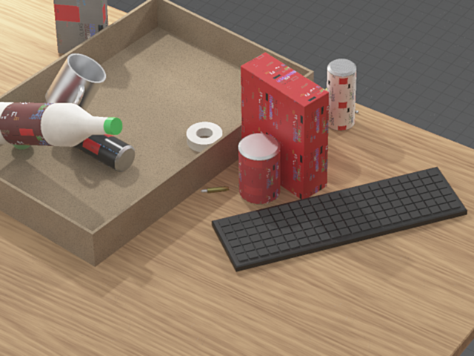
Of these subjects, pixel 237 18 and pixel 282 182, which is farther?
pixel 237 18

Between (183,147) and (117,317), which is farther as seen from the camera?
(183,147)

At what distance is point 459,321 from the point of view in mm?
3221

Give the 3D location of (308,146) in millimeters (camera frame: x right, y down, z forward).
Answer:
(125, -55, 3392)

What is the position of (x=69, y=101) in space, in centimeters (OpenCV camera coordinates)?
(-30.6, -14.0, 352.9)

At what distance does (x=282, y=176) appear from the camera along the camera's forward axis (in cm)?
347.7

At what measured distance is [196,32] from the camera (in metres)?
3.80

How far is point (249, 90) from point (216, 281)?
36.1 cm

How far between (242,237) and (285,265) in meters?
0.09

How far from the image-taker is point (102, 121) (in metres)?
3.34

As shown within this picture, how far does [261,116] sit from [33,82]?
0.48 m

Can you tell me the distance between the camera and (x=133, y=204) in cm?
334.7

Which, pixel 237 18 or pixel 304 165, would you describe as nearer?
pixel 304 165

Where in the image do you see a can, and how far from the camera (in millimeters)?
(259, 168), 3398 millimeters

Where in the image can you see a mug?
[76, 81]

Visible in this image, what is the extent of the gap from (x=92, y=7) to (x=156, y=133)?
0.30 meters

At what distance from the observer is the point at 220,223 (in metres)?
3.39

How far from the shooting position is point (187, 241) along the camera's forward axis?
3.38m

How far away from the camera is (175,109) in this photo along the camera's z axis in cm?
366.9
